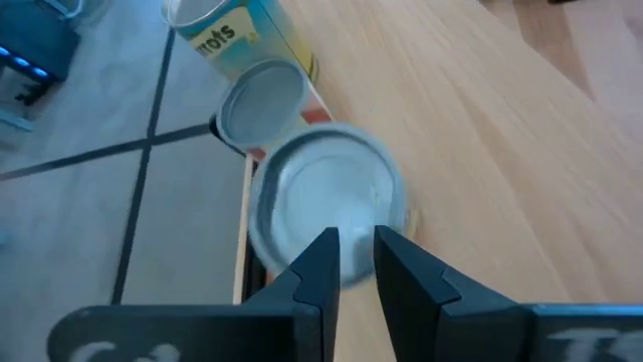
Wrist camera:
Up or down in my own frame, to aim at the yellow-teal can?
up
Q: lateral offset of the yellow-teal can from the end effector's fingertips.
0.060 meters left
Would the yellow-teal can remain out ahead of the end effector after it moves 0.07 meters forward?
yes
